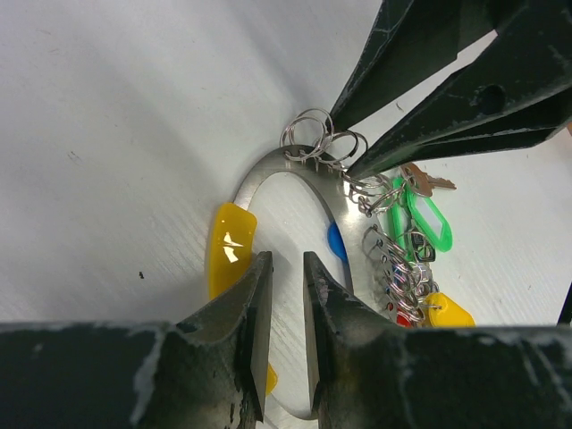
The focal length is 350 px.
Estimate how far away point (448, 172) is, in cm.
22.6
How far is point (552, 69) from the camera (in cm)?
7.6
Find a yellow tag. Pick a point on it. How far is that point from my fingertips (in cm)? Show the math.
Where the fingertips would meet: pixel (285, 259), depth ≈ 14.9 cm
Yellow tag: pixel (235, 223), depth ≈ 14.5 cm
Forward = object depth - fingertip depth = 14.5 - 14.9 = -0.4 cm
Right of the fingertips ≈ -2.1 cm
Down from the fingertips ≈ -1.5 cm
Total distance = √(forward² + right² + down²) = √((-0.4)² + (-2.1)² + (-1.5)²) = 2.6 cm
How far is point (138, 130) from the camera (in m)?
0.13
